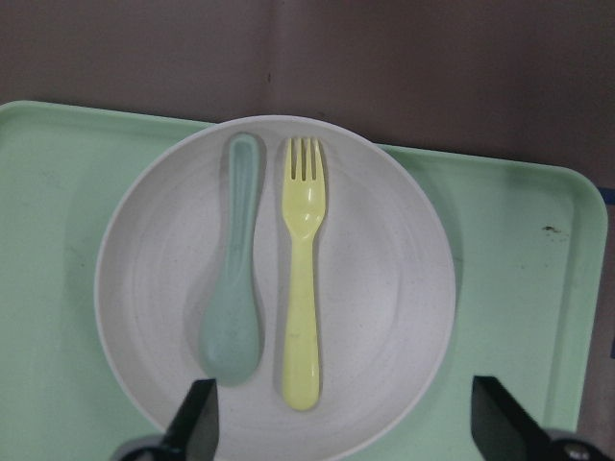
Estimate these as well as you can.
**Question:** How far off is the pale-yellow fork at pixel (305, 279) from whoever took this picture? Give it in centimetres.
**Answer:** around 26.2 centimetres

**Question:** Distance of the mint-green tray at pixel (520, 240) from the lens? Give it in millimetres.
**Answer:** around 277 millimetres

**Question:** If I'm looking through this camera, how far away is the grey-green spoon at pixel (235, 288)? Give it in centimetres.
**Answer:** around 26.3 centimetres

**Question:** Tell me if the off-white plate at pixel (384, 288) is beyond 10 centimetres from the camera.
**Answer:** yes

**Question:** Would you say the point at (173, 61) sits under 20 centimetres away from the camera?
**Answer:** no

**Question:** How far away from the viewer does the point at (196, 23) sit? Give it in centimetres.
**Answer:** around 26.3 centimetres

